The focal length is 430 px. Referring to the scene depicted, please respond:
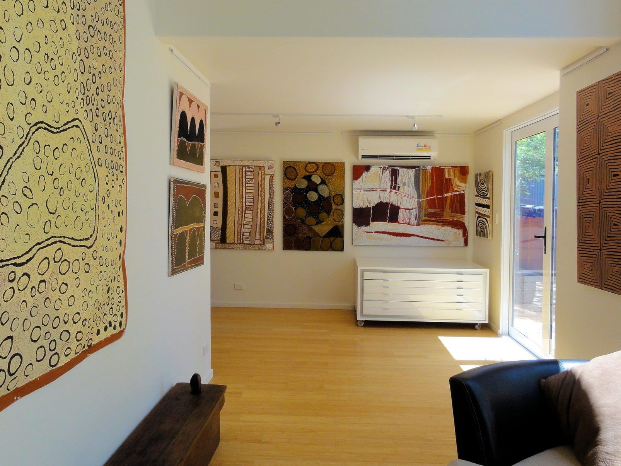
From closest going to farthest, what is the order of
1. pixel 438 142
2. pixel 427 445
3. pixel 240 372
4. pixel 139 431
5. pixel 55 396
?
pixel 55 396
pixel 139 431
pixel 427 445
pixel 240 372
pixel 438 142

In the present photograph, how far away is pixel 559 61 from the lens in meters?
2.63

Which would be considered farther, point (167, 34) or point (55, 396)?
point (167, 34)

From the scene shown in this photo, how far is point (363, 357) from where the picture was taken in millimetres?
3816

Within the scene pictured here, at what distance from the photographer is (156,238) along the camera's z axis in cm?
228

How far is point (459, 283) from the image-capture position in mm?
4742

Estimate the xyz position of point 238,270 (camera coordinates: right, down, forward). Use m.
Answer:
(-0.94, 0.49, 5.58)

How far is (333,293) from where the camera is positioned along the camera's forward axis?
18.2 feet

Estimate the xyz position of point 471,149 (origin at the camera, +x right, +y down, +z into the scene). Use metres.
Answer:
(2.04, -1.06, 5.38)

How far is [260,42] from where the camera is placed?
93.7 inches

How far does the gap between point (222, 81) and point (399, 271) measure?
2739mm

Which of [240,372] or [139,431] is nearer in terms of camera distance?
[139,431]

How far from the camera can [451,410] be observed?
284 centimetres

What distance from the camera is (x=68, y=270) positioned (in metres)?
1.45

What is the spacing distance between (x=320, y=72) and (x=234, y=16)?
806 millimetres

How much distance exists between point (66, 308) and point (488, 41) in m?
2.38

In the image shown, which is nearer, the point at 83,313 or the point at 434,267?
the point at 83,313

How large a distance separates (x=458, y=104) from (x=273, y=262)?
2.93m

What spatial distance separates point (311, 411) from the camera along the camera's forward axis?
110 inches

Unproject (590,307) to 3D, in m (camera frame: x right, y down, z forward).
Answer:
(1.64, 0.44, 2.51)

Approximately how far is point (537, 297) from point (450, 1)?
272cm

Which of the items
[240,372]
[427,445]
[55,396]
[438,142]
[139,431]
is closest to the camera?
[55,396]

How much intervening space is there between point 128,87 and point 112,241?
0.73 meters
